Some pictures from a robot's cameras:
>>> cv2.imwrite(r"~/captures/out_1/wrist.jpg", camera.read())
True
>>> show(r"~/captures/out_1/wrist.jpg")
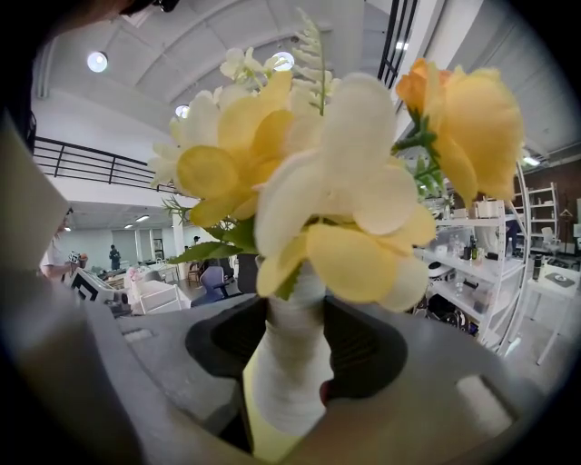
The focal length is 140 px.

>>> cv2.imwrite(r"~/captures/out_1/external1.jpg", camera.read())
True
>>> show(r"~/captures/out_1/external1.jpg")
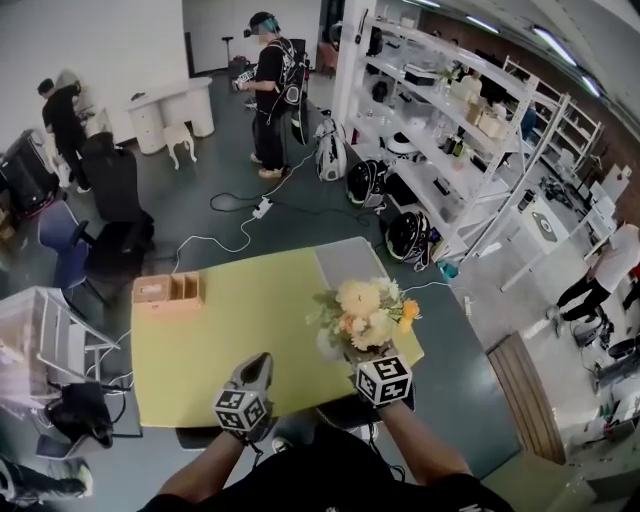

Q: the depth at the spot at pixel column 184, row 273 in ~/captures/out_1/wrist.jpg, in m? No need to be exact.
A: 3.5 metres
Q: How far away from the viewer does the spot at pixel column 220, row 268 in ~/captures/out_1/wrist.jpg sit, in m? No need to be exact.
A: 1.8 metres
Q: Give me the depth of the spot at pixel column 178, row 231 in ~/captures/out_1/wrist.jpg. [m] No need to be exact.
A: 3.7 metres
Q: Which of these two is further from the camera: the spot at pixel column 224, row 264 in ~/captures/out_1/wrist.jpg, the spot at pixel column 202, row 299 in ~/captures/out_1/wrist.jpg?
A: The spot at pixel column 224, row 264 in ~/captures/out_1/wrist.jpg
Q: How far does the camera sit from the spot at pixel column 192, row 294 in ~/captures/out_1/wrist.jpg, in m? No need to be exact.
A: 2.8 metres
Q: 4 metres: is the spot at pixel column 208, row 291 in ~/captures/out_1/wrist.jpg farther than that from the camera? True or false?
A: False
